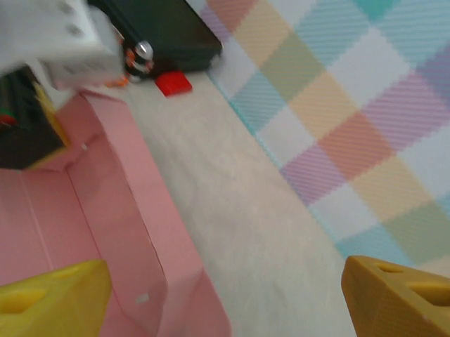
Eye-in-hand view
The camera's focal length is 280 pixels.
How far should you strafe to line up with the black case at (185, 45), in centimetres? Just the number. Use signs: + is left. 6.0
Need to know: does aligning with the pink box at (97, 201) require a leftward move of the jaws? yes
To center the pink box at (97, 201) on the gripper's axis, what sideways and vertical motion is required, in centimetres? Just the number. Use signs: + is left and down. [11.3, 6.2]
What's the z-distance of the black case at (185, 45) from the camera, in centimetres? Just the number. 42.5
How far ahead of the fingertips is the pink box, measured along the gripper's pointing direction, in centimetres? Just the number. 13.9
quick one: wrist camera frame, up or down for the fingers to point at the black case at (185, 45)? up
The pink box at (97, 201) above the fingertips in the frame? yes
